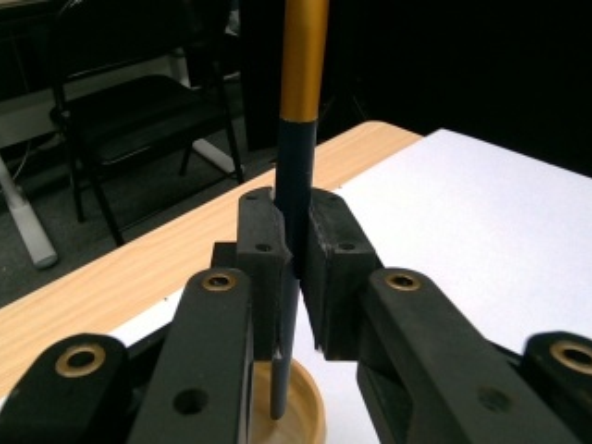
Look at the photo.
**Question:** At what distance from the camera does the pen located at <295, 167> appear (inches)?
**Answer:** 3.7 in

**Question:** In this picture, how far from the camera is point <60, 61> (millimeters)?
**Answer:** 769 mm

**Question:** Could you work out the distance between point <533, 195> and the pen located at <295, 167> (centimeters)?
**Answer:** 39.2 cm

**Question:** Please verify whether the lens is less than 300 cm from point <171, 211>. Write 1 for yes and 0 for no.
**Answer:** 1

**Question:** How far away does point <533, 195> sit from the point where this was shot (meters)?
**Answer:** 0.410 m

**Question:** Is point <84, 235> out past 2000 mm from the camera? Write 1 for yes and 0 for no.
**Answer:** 0

